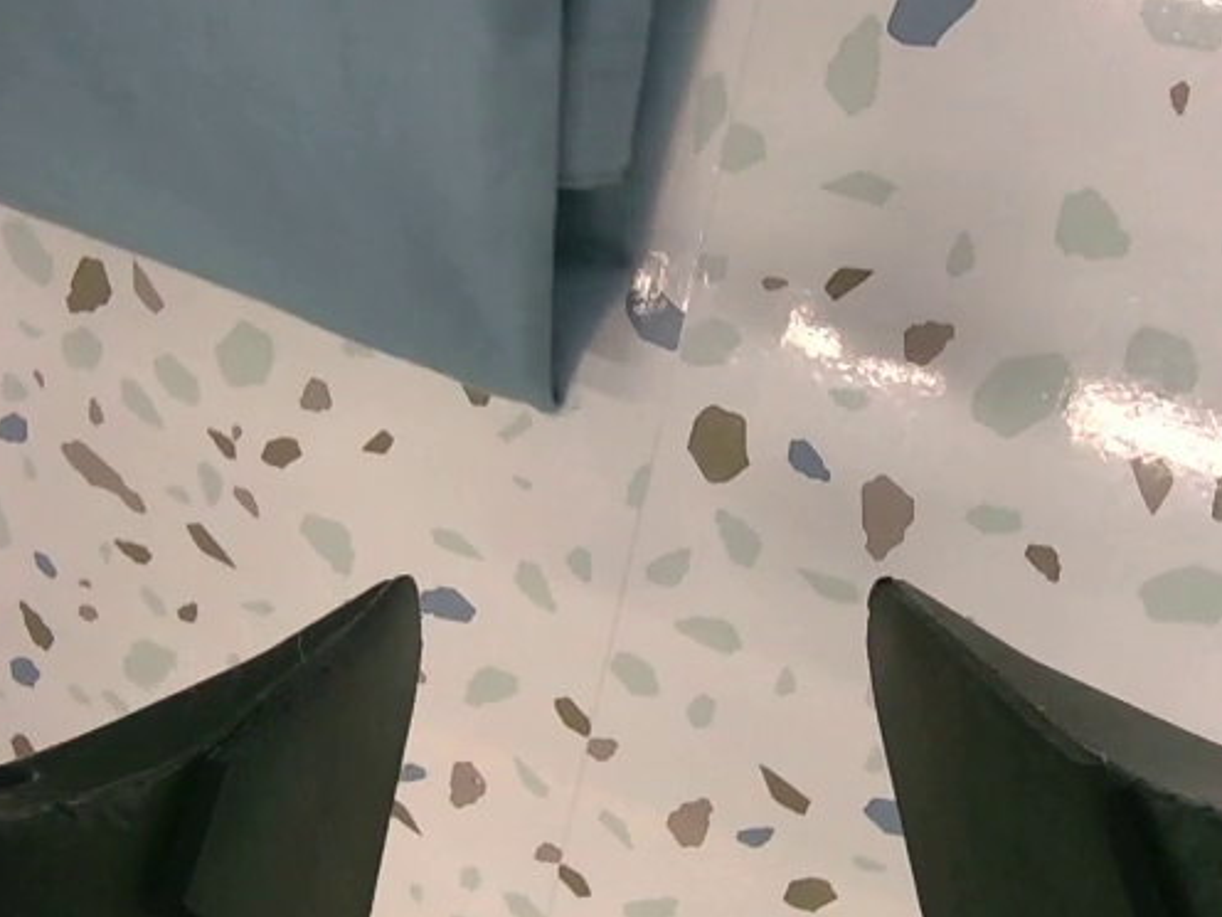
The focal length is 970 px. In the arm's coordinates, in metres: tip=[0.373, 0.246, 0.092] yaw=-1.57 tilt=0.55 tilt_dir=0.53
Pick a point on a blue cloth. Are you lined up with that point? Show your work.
Blue cloth: at (331, 94)
Going straight down, the gripper lands at: (750, 427)
Offset right in the picture ~ -0.081 m
Offset up in the picture ~ 0.071 m
Picture right, in the arm's axes = (cos(yaw), sin(yaw)) = (cos(-1.57), sin(-1.57)) = (0.001, -1.000)
Picture up, in the arm's axes = (-sin(yaw), cos(yaw)) = (1.000, 0.001)
Move = offset right * picture right + offset up * picture up = -0.081 * (0.001, -1.000) + 0.071 * (1.000, 0.001) = (0.071, 0.081) m
Target = tip + move = (0.373, 0.246) + (0.071, 0.081) = (0.444, 0.327) m
Length of the move = sqrt(0.071**2 + 0.081**2) = 0.108 m
Lined up (within 0.02 m)? 0.108 >= 0.02, so no
